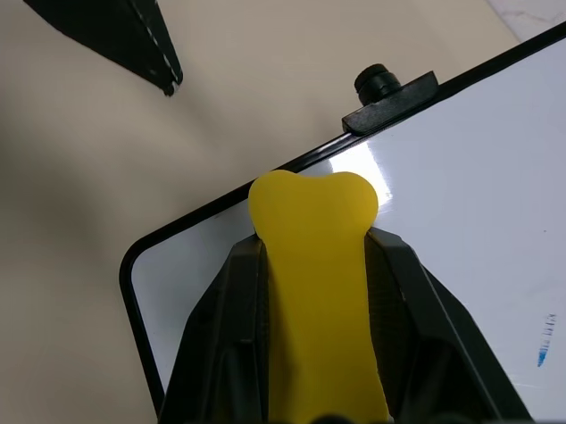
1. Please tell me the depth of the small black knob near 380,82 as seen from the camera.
112 mm.
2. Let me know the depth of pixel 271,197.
94 mm.
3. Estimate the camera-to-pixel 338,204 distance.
94 mm.
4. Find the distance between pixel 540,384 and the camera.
95 mm.
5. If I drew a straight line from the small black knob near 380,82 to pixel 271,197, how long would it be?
54 mm.
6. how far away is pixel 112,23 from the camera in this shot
74 mm.
